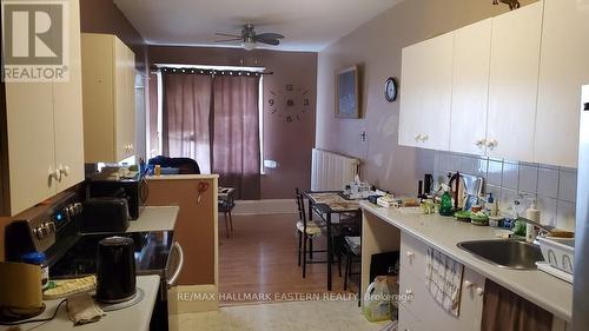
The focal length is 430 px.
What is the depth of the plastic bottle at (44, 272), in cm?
160.9
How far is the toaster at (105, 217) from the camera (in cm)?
243.0
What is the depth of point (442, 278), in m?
2.113
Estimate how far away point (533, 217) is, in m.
2.158
